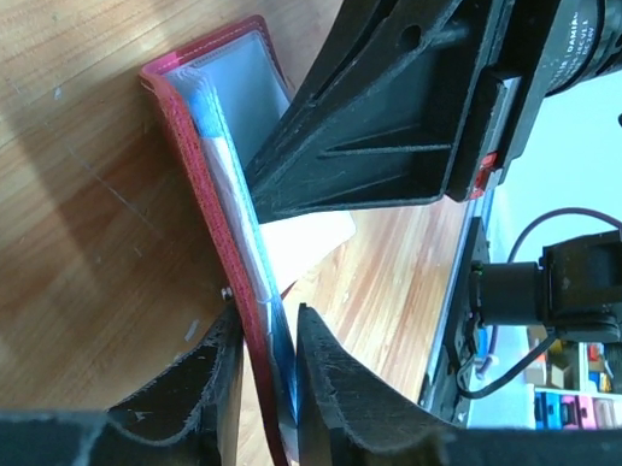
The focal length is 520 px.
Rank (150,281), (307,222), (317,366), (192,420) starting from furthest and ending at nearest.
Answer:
(307,222) → (150,281) → (317,366) → (192,420)

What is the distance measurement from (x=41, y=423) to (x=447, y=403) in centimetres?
45.6

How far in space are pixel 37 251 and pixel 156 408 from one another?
0.07 m

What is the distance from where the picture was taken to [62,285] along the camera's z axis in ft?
0.42

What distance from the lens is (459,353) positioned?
18.41 inches

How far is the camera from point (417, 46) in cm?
16.4

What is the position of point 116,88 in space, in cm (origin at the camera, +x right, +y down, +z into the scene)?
(-5.7, -4.2, 15.0)

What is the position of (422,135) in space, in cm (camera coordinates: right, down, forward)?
(4.0, -3.5, 19.3)

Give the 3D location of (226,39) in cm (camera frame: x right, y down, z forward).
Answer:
(-3.2, -7.2, 19.5)

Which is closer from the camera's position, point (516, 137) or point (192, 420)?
point (192, 420)

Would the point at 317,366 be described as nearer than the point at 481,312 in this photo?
Yes

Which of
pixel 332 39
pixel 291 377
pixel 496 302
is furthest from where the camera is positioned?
pixel 496 302

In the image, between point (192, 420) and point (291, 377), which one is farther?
point (291, 377)

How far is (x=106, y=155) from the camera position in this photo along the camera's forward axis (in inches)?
5.68

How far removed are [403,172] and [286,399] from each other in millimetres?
110

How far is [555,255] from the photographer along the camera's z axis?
0.49 metres

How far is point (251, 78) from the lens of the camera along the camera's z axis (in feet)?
0.66

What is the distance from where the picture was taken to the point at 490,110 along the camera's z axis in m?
0.18

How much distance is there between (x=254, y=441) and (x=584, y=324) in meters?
0.37

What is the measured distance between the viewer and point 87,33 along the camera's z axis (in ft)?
0.47

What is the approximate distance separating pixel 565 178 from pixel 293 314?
656mm

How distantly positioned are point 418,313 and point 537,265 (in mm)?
173

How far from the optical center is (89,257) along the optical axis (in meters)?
0.14
